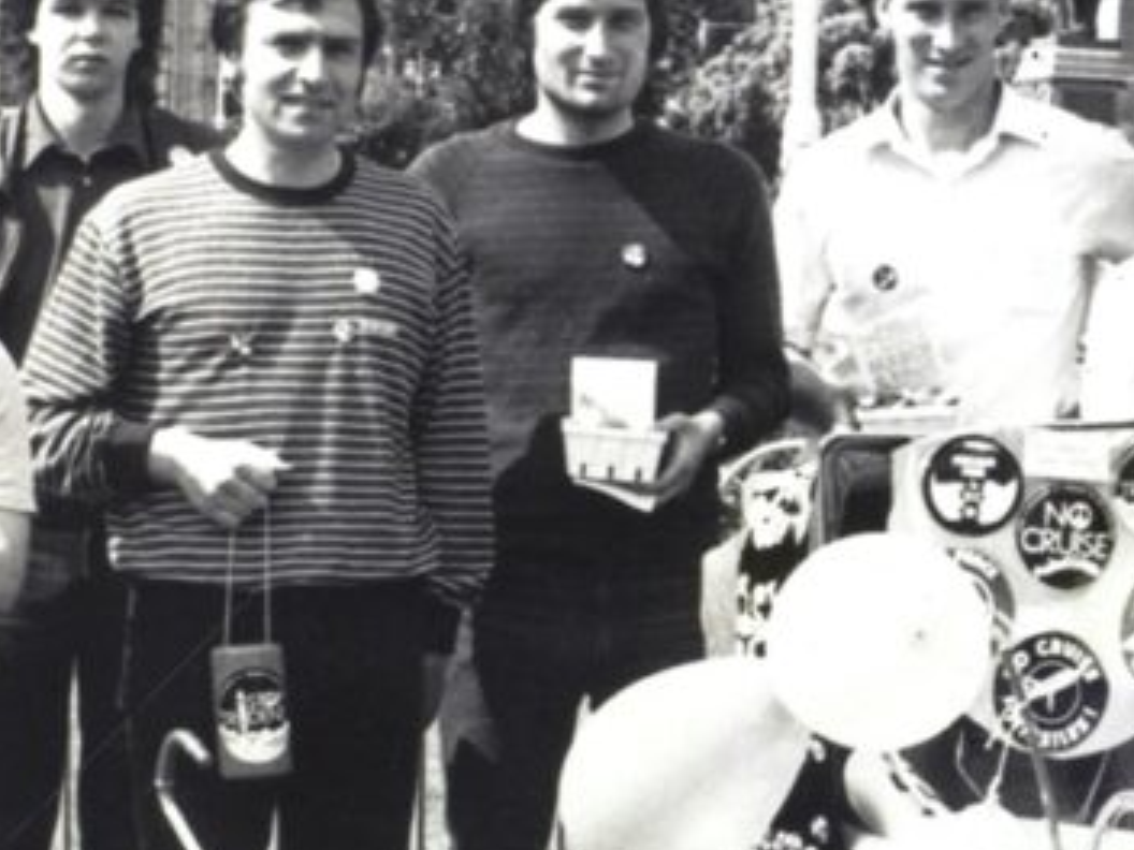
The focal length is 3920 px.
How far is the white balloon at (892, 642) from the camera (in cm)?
483.2
